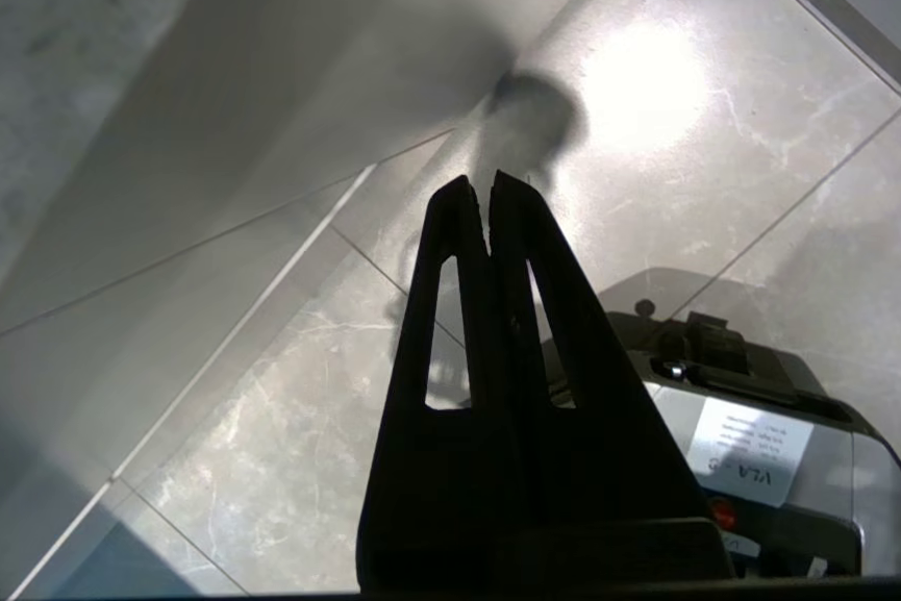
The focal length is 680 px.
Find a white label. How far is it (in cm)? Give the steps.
Position in the image: (750, 443)
Endpoints: (693, 437), (797, 466)
Size in the image = √((797 - 693)² + (466 - 437)²) = 108 px
Physical size ≈ 10.4 cm
Distance from the camera = focal length · physical size / size in the image = 680 · 10.4 / 108 = 65.5 cm
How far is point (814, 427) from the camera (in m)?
0.645
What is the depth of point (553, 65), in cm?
85.1
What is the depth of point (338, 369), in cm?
99.5
